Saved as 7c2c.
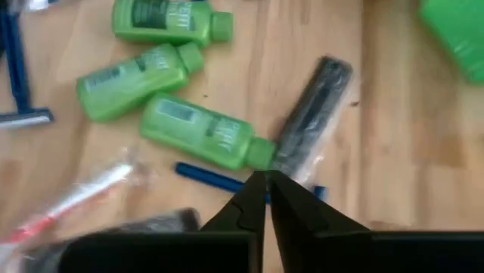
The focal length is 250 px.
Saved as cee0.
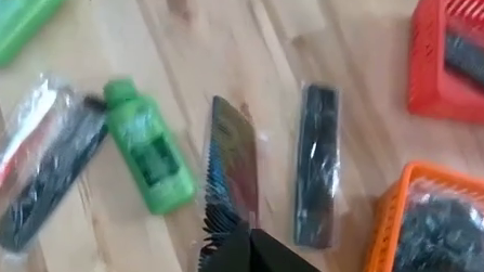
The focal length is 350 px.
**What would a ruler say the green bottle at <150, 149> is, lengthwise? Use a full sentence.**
The true length of the green bottle at <150, 149>, not its pixel size, is 10.0cm.

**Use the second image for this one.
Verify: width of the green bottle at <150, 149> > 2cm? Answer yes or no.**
Yes

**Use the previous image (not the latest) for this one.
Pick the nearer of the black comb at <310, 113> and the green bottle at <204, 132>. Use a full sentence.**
Comparing the black comb at <310, 113> with the green bottle at <204, 132>, the nearer to the camera is the green bottle.

